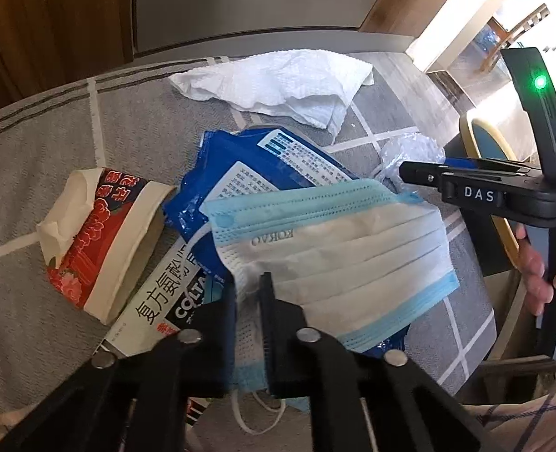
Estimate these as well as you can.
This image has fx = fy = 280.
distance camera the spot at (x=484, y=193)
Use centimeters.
13.0 cm

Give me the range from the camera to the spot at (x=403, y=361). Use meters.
0.068 m

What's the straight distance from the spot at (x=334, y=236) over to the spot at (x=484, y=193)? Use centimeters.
9.6 cm

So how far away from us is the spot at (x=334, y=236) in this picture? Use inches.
5.6 in

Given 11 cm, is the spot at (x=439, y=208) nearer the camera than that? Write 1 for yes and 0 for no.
0

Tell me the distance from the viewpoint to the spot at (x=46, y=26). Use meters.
0.192 m

